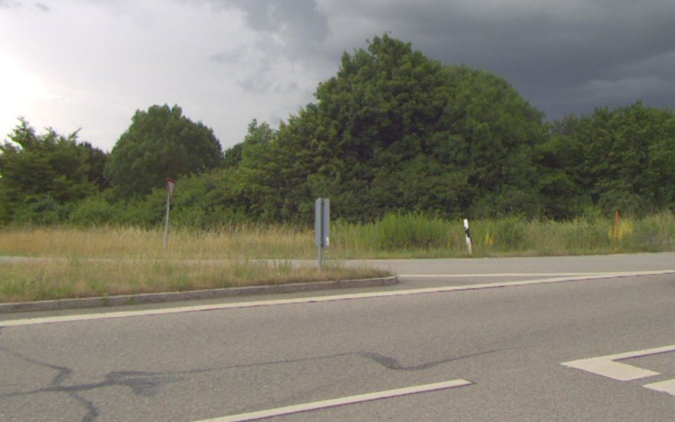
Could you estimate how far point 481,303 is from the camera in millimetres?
8783

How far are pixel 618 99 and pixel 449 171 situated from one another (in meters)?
9.28

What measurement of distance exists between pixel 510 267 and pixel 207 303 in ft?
20.7

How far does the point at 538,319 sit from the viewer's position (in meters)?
7.89

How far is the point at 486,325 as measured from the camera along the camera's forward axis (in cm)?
743

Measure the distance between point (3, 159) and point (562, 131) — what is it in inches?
1146

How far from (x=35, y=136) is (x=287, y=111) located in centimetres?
1584

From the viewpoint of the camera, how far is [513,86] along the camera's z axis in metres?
38.2

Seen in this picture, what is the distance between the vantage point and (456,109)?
31.8 m

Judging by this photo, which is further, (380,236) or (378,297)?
(380,236)

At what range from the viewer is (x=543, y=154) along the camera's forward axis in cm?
3438

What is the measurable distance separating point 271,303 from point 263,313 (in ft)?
2.23

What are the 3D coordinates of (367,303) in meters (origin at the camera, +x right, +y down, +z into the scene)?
(0.38, 1.13, 8.81)

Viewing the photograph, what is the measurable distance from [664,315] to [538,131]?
26474 millimetres

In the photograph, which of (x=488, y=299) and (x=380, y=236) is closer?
(x=488, y=299)

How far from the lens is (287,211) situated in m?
31.7

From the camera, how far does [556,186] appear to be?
107 ft

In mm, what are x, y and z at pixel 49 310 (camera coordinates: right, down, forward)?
(-3299, 1089, 7773)

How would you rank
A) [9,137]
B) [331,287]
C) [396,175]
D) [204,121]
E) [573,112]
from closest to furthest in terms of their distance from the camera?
[331,287] < [396,175] < [573,112] < [9,137] < [204,121]

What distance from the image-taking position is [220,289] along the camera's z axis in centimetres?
943

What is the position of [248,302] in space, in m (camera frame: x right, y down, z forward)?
(-1.12, 1.11, 8.64)

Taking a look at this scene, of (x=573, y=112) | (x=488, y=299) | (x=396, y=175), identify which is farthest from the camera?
(x=573, y=112)

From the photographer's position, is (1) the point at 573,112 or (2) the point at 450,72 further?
(2) the point at 450,72
